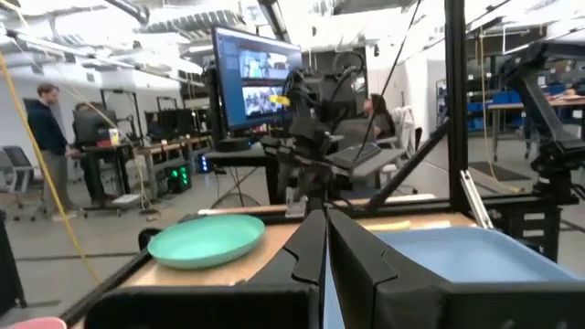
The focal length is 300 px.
The point at column 453, row 189 is how far from the camera, in m?
Roughly 0.760 metres.
The point at column 473, row 279 is how far from the camera, in m?
Roughly 0.462 metres.
The point at column 122, row 79 is how far from the camera, in m?
Roughly 5.302 metres.
The point at column 82, row 132 is how far from the camera, in m?
Roughly 4.288 metres.
The point at column 547, row 225 is how far from the camera, in m?
Roughly 0.747 metres.
The point at column 7, row 160 is how far from the camera, in m?
Roughly 4.345 metres.
